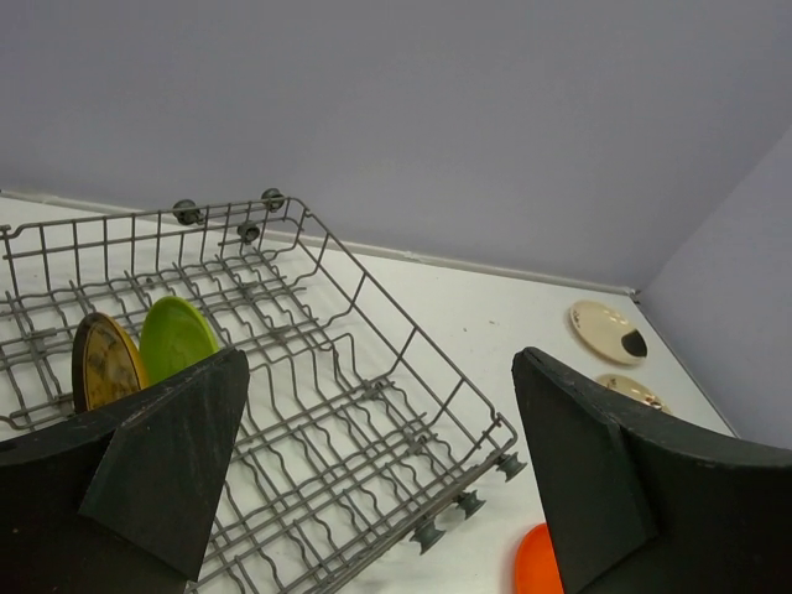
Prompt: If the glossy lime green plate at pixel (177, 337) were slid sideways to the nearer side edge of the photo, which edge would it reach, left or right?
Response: left

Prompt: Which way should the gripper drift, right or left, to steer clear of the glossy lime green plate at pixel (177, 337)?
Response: right

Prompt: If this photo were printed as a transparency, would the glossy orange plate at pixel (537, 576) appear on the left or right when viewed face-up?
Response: right

